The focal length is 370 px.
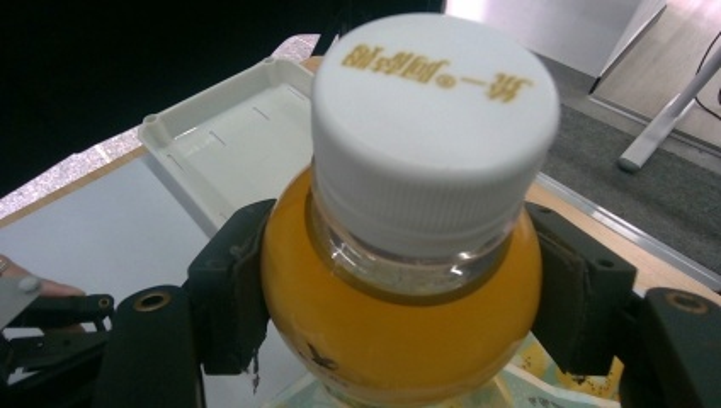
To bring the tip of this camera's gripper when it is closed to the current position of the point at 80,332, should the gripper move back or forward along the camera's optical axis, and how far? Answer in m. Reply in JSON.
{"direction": "forward", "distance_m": 0.069}

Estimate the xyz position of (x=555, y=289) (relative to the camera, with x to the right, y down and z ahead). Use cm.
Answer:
(4.2, 1.8, 7.8)

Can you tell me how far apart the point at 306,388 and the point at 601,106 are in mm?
1632

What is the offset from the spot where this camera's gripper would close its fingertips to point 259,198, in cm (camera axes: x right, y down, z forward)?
(-11.4, -1.2, 27.5)

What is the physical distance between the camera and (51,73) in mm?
943

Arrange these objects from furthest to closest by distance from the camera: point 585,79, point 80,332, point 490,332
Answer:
point 585,79, point 80,332, point 490,332

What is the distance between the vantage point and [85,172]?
1264 millimetres

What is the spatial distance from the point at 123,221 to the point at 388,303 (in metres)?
0.394

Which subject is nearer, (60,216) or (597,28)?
(60,216)

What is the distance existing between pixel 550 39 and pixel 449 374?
175.1cm

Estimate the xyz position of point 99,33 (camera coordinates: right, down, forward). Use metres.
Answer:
(-0.674, -0.442, 0.950)

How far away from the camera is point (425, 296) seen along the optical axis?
0.063m

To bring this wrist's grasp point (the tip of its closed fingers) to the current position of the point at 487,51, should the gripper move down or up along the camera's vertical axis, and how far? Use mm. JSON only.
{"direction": "up", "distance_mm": 30}

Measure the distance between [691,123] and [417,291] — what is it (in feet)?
6.034

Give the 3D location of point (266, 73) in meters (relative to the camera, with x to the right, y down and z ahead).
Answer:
(-0.122, -0.169, 0.481)

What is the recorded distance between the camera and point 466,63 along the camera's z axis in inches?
2.14

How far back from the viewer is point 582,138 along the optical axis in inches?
52.89

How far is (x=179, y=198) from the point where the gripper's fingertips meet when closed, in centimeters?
34.1

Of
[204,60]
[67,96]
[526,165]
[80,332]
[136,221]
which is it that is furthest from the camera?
[204,60]

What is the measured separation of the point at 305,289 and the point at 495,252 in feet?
0.116

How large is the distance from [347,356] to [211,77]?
1363mm

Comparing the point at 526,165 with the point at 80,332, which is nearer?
the point at 526,165

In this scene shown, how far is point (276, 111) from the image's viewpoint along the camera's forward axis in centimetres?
46.8

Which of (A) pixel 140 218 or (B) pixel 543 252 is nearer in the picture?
(B) pixel 543 252

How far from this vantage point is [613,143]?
132.6 cm

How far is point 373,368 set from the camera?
6.6 centimetres

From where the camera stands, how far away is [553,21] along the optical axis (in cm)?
143.4
